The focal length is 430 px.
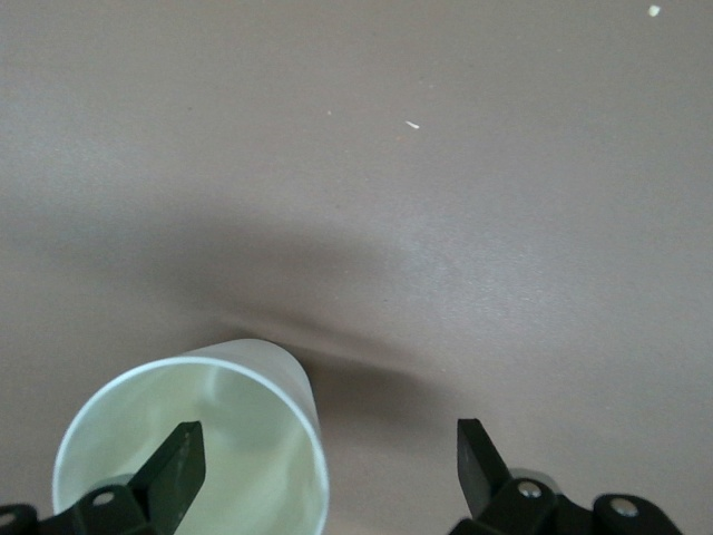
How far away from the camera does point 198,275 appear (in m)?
0.200

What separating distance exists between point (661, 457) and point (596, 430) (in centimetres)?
3.4

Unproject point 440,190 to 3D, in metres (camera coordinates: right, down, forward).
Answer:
(0.038, -0.037, 0.202)

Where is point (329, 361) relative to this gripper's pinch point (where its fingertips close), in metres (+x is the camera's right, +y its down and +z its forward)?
(-0.003, -0.017, 0.037)

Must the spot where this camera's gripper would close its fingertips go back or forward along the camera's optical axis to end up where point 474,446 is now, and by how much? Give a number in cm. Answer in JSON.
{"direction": "back", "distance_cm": 3.6}

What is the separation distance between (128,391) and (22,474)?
4.23 inches

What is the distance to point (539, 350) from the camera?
0.203 meters

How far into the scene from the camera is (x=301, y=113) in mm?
200

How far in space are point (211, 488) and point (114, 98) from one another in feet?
0.587

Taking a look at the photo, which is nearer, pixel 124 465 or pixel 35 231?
pixel 124 465

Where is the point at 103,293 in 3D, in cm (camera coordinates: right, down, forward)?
(-11.9, 1.1, 19.9)

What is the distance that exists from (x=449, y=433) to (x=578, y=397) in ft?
0.209

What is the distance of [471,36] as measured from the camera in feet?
0.661

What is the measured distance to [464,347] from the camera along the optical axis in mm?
202

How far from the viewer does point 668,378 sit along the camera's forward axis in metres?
0.204

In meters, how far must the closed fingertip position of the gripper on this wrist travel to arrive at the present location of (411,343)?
0.057

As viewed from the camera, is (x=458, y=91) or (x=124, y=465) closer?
(x=124, y=465)

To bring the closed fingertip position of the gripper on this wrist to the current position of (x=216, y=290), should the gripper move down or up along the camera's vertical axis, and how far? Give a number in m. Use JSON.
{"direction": "up", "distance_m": 0.050}

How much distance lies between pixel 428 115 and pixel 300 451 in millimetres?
165

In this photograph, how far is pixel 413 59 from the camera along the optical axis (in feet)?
0.659

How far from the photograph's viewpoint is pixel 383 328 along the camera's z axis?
0.201 m

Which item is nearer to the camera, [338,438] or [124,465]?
[124,465]

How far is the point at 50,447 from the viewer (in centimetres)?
19.9

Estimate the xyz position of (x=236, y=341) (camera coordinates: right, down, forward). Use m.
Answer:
(-0.055, 0.033, 0.195)

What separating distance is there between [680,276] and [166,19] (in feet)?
0.889
